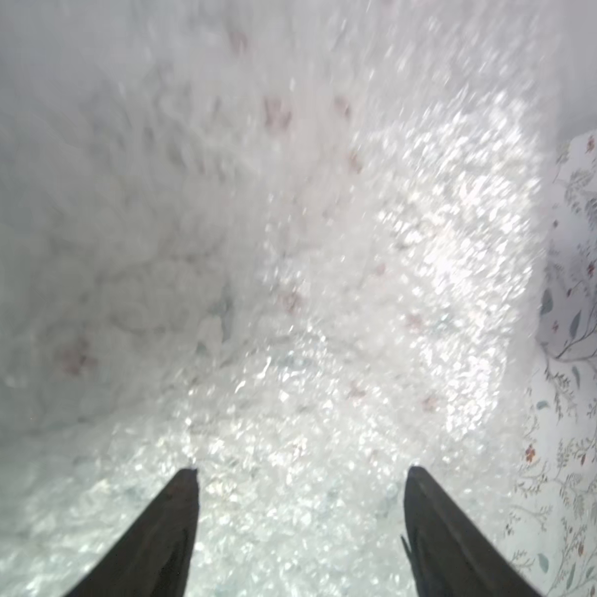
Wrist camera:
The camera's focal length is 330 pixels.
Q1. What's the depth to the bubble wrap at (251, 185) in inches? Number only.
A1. 5.3

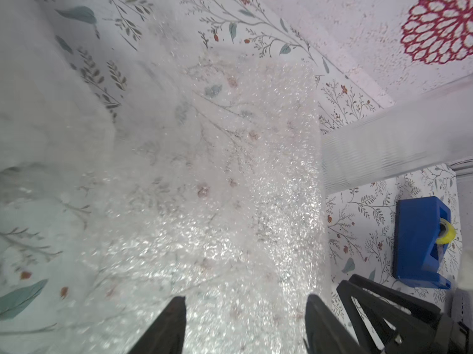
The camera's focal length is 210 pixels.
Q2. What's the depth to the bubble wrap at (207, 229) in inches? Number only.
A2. 9.4

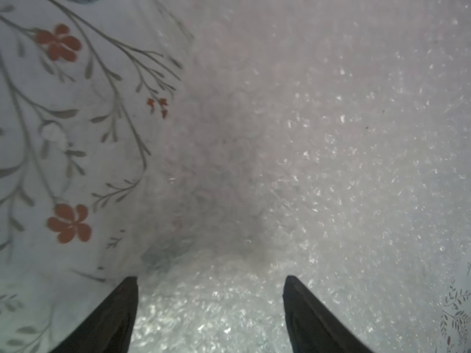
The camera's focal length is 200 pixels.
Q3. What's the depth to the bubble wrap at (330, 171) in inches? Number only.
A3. 5.2

